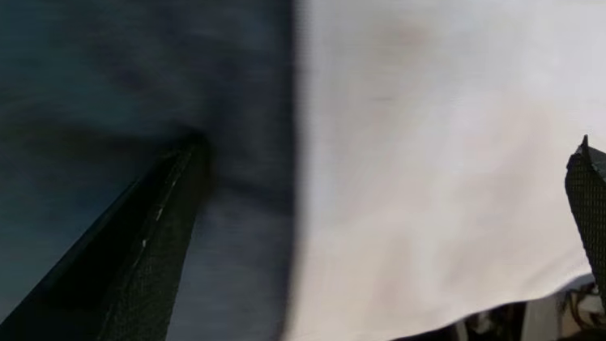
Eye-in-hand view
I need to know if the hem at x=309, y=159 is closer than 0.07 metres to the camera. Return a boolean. False
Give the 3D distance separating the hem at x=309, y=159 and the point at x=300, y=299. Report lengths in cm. Around 4.2 centimetres.
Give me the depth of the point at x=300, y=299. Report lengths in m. I'd say 0.140 metres.
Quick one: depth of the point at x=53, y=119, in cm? It's roughly 10.0 centimetres from the lens.
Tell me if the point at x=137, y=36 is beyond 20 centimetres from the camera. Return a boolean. False
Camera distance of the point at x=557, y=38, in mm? Roughly 131 millimetres from the viewpoint.
